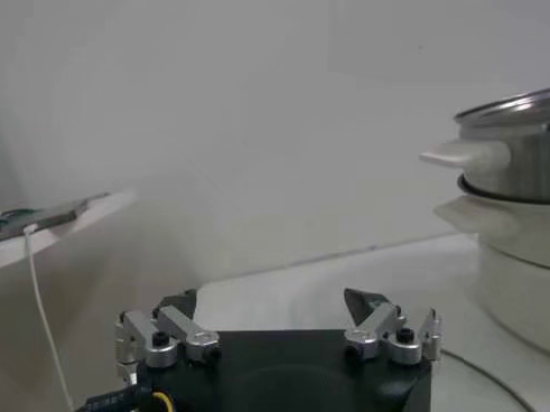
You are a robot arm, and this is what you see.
The surface at (440,81) is at a depth of 24.4 inches.
The range from the camera to the surface at (121,115) is 26.0 inches.
The distance between the lens and the surface at (72,72) is 25.6 inches.
Taking depth into account, the surface at (440,81) and the surface at (388,147) are 5.1 inches apart.
The surface at (432,193) lies at a distance from the surface at (121,115) of about 22.5 inches.
From the surface at (363,110) to the surface at (72,72) it is 20.7 inches.
The distance between the camera and the surface at (415,150) comes out to 25.4 inches.
Relative to the camera, the surface at (388,147) sits at a depth of 25.4 inches.
